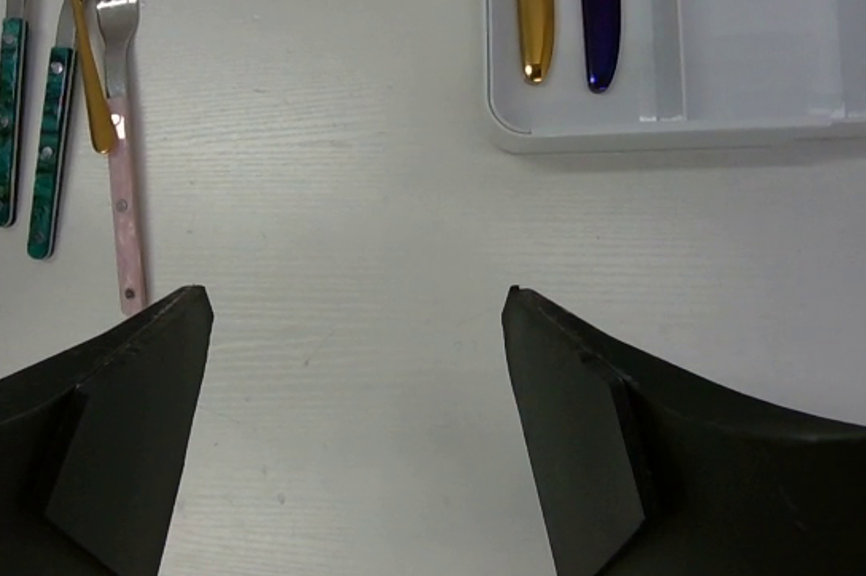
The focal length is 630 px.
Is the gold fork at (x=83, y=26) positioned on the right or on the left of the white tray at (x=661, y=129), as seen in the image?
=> left
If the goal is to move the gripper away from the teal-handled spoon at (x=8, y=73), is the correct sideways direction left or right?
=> right
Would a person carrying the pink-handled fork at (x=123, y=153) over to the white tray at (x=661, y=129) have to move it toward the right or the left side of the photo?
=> right
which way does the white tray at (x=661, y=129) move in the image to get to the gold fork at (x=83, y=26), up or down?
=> up
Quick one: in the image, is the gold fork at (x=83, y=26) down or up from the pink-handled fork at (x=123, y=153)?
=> up
